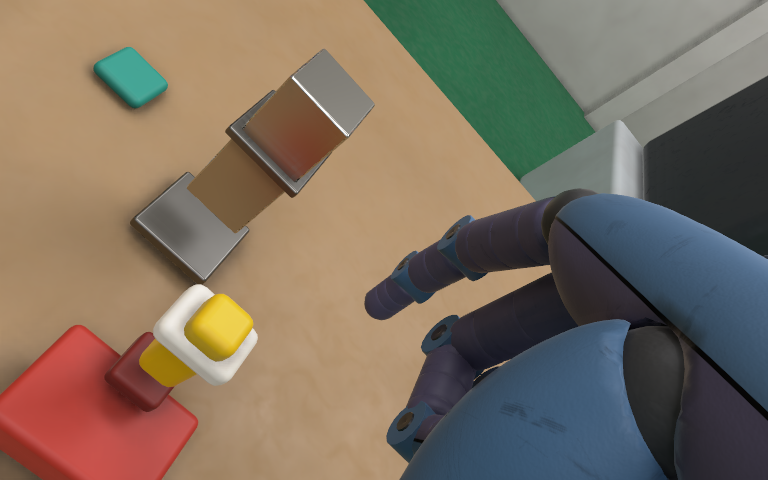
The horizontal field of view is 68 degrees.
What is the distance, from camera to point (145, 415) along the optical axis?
1.137 feet

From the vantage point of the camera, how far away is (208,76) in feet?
1.94

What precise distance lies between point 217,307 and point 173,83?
35.8cm

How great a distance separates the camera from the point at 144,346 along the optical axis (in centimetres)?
34.0

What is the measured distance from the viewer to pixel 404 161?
2.522 ft

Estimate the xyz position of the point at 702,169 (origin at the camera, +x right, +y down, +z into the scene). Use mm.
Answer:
(1112, -246, 2003)

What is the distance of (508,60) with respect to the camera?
3.45 m

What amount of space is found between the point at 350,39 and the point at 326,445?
55.7 cm

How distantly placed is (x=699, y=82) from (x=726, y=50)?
0.26 metres

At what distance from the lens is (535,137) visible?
321.8 centimetres

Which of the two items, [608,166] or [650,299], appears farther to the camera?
[608,166]

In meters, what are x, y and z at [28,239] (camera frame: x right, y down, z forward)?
(-0.250, 0.000, 0.403)

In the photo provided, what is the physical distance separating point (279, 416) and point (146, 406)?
16.1 cm

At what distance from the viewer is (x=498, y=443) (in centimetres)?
8.5

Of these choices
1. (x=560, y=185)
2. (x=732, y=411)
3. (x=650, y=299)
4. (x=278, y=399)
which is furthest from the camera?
(x=560, y=185)

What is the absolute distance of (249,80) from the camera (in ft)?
2.06

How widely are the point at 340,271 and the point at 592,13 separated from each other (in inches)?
143.14

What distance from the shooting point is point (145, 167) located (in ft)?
1.61

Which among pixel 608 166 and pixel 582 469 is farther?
pixel 608 166

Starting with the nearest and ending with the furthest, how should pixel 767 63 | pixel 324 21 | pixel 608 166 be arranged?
pixel 324 21, pixel 608 166, pixel 767 63

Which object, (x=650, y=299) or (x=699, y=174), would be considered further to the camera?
(x=699, y=174)

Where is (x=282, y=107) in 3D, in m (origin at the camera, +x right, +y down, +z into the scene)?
(-0.062, -0.082, 0.353)

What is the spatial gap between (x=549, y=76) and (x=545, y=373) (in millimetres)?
4072
